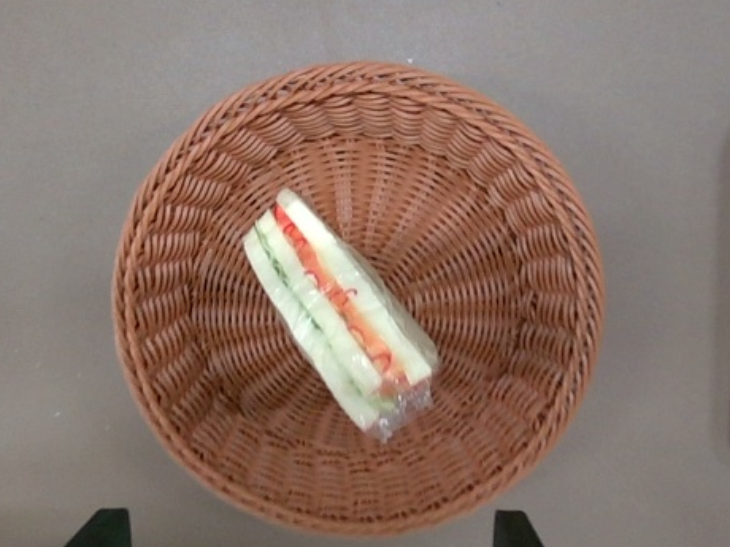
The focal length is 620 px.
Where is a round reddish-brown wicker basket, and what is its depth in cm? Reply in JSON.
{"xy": [462, 210], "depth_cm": 38.8}
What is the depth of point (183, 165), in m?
0.34
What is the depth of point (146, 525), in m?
0.47
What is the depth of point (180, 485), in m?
0.46
